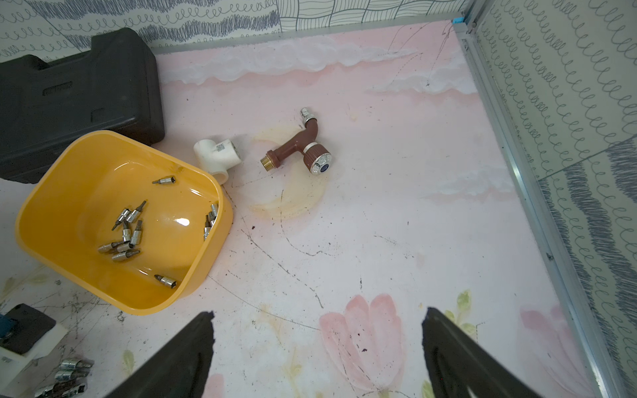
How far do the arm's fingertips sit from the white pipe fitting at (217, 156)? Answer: around 0.286 m
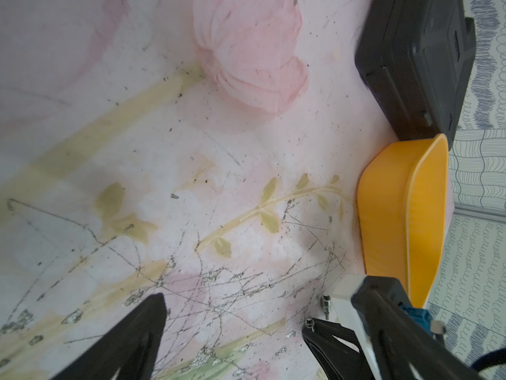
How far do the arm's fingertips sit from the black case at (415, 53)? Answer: around 0.247 m
